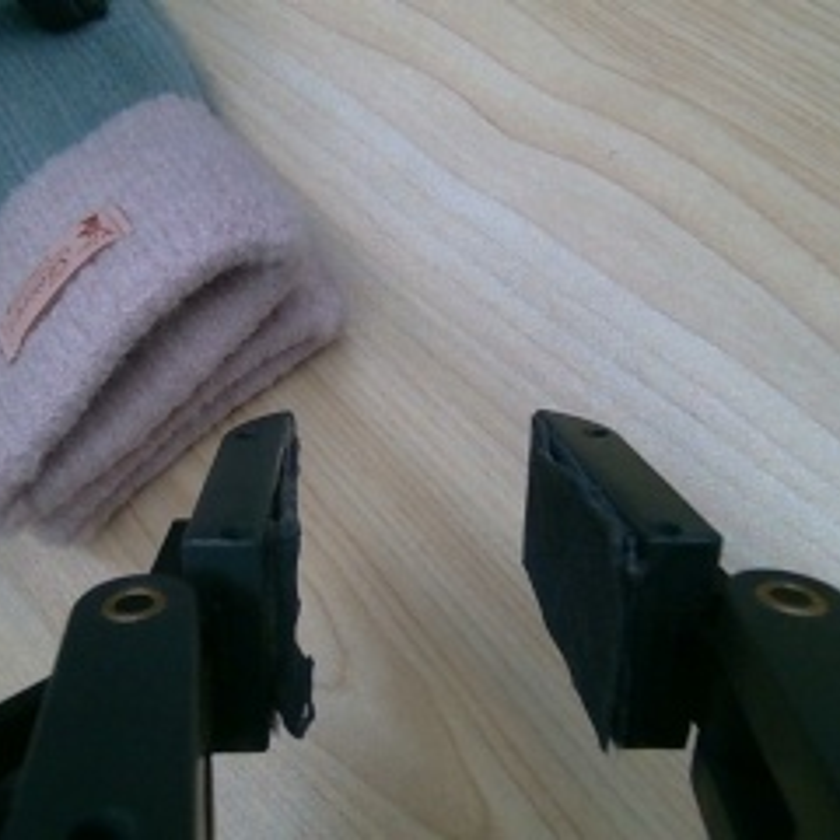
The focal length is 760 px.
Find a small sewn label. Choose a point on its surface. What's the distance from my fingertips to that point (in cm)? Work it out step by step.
Where the fingertips would meet: pixel (408, 464), depth ≈ 11.2 cm
Small sewn label: pixel (99, 229), depth ≈ 13.1 cm
Forward = object depth − fingertip depth = 13.1 − 11.2 = 1.9 cm
Right of the fingertips ≈ -5.2 cm
Down from the fingertips ≈ -3.9 cm
Total distance = √(forward² + right² + down²) = √(1.9² + (-5.2)² + (-3.9)²) = 6.8 cm
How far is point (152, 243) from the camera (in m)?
0.13
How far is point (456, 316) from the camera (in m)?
0.16
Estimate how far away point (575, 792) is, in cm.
13.4
